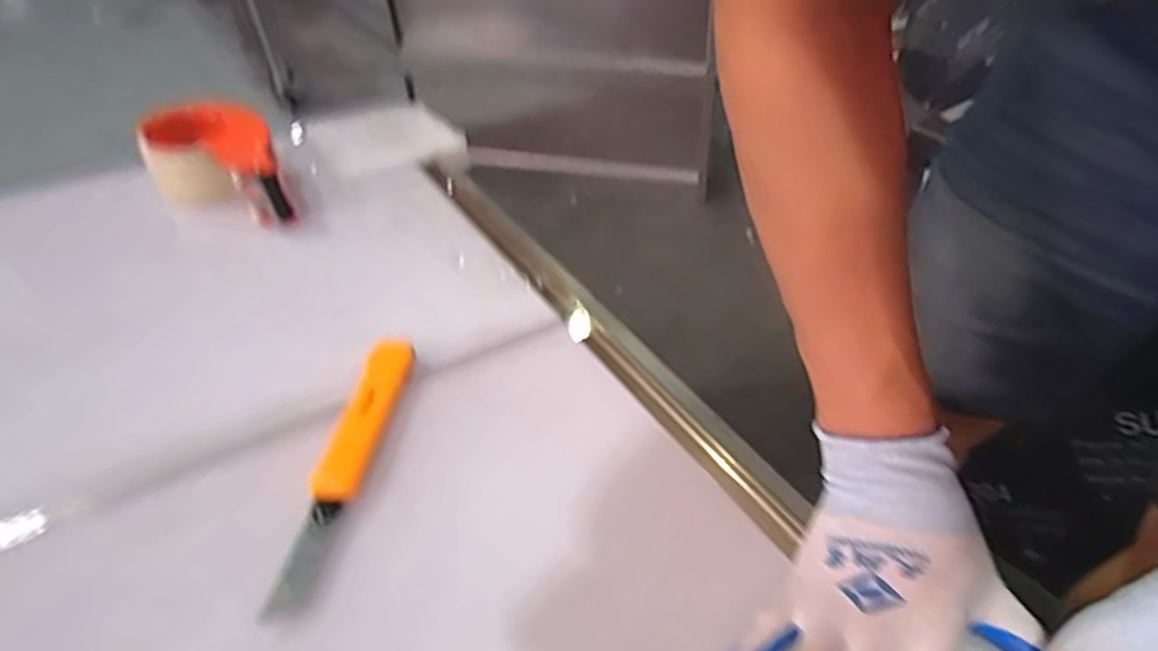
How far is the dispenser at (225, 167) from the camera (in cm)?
67.8
